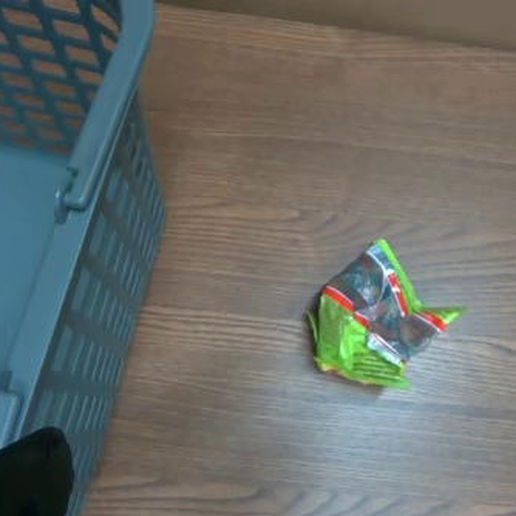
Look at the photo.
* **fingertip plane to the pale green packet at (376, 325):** 14 in
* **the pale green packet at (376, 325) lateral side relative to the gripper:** Right
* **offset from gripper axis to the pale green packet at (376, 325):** Right by 2 in; down by 7 in
